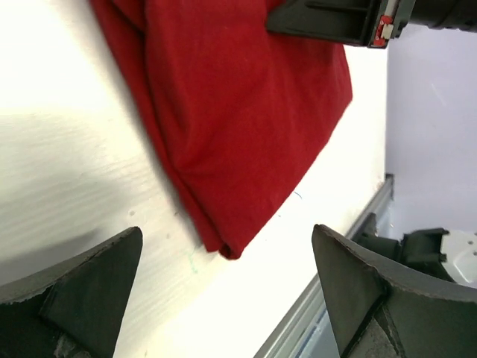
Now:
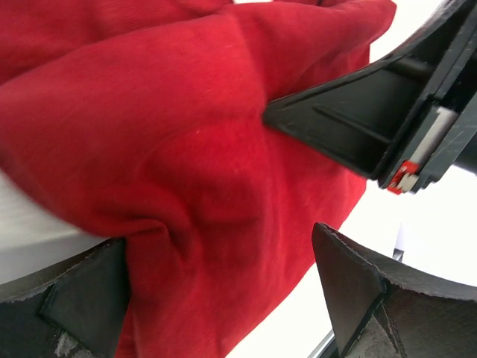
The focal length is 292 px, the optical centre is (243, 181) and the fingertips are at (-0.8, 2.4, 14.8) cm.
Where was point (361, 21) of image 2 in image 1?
out of view
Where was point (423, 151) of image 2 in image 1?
[392, 5]
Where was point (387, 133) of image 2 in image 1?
[364, 3]
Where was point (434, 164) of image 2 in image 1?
[402, 10]
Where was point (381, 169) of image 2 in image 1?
[366, 32]
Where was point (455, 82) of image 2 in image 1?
out of view
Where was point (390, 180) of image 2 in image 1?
[374, 35]
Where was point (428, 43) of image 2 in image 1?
out of view
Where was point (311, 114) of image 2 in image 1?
[305, 10]
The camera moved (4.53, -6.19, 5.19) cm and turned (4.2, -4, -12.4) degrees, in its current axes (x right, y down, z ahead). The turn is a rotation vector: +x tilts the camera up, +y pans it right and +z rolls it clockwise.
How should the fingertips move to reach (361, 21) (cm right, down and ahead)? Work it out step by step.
Match in image 1: out of view, so can't triangulate
Depth by eye ~ 19.1 cm
Right of the camera ~ 7.8 cm
Down from the camera ~ -10.6 cm
Offset = (right, down, depth) - fingertips = (7.8, -10.6, 19.1) - (-0.8, 2.4, 14.8) = (8.6, -13.0, 4.3) cm
Would the fingertips close on that exact spot? no
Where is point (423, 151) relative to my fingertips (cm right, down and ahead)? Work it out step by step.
Match in image 1: (392, 5)
Lens distortion: small
Corrected for the turn = (392, 5) rotated by (-4.2, 4, 12.4) degrees = (445, 64)
Shift in y = 64 - 151 = -87 px
Pixels from centre = 64 - 181 = -117 px
Depth = (focal length * move down - pixels from centre * move ahead) / shift = (292 * (-6.19) - (-117) * 5.19) / (-87) = (-1807.48 - (-607.23)) / (-87) = -1200.25 / (-87) = 13.8 cm
Right of the camera = (x - centre x) * depth / focal length = (423 - 243) * 13.8 / 292 = 8.5 cm
Down from the camera = (y - centre y) * depth / focal length = (151 - 181) * 13.8 / 292 = -1.4 cm
Offset = (right, down, depth) - fingertips = (8.5, -1.4, 13.8) - (-0.8, 2.4, 14.8) = (9.3, -3.8, -1.0) cm
Would the fingertips close on that exact spot? no
